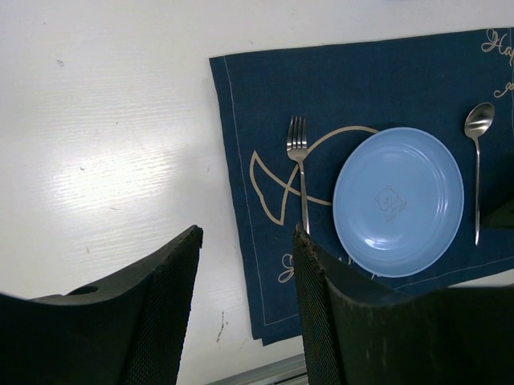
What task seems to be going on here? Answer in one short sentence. A place setting seems to be being laid out or cleared.
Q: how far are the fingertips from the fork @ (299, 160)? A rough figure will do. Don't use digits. Twenty-six centimetres.
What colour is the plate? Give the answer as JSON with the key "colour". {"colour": "light blue"}
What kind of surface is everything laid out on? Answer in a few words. A white tabletop with a cloth mat
